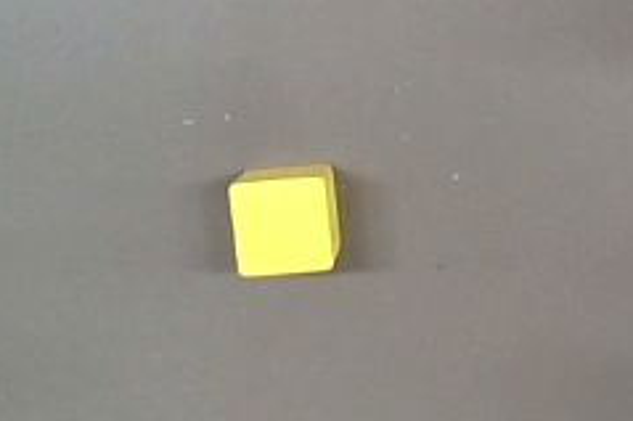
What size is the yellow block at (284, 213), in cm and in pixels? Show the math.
Actual size ≈ 5.4 cm
Edge pixels: (279, 167), (291, 273)
Apparent size = sqrt((291 - 279)^2 + (273 - 167)^2) = 107 px
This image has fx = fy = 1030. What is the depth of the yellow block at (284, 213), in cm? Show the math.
Depth = focal length * actual size / apparent size = 1030 * 5.4 / 107 = 52.0 cm
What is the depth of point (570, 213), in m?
0.578
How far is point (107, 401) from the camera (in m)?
0.588
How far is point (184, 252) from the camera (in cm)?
57.8
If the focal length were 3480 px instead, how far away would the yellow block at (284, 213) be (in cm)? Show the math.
Depth = focal length * actual size / apparent size = 3480 * 5.4 / 107 = 175.6 cm
